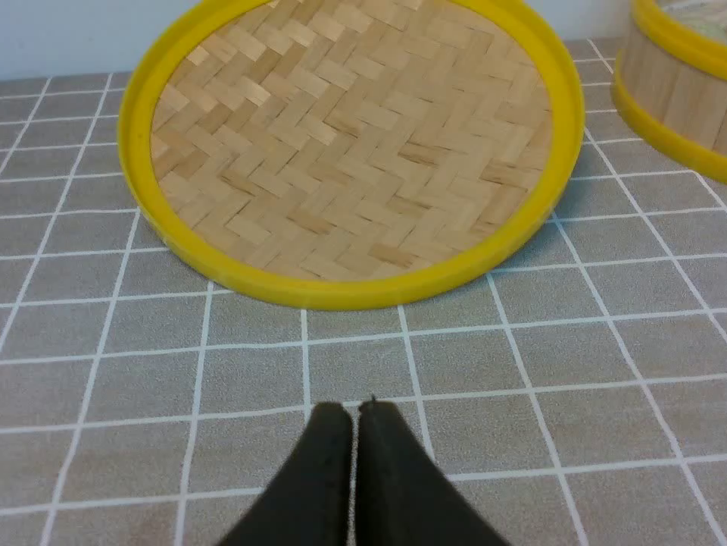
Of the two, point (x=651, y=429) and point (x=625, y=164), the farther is point (x=625, y=164).
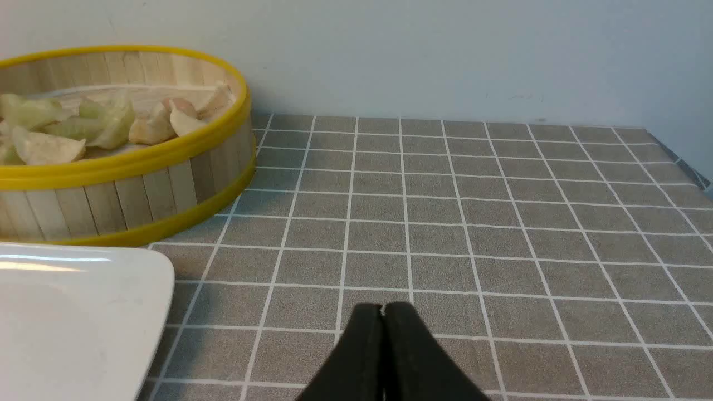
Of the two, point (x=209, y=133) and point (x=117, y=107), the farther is point (x=117, y=107).
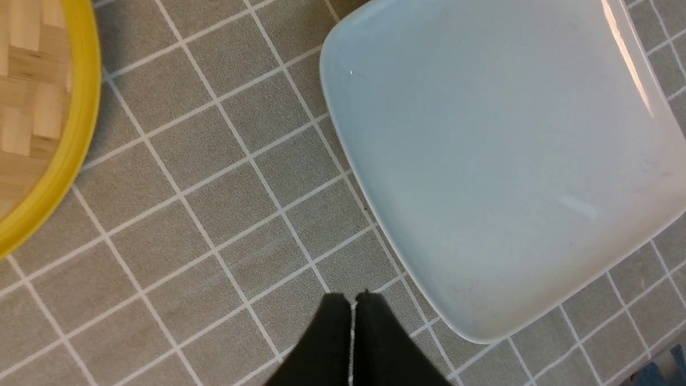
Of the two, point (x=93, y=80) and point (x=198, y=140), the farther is point (x=198, y=140).
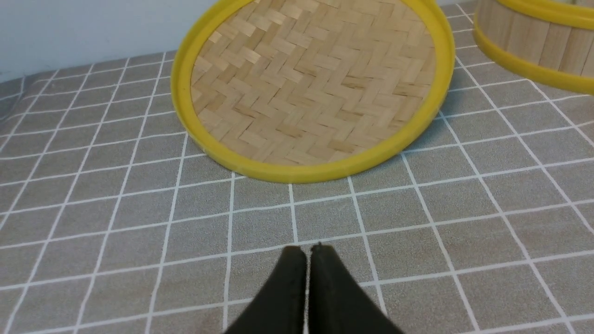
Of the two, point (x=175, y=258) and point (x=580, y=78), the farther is point (x=580, y=78).
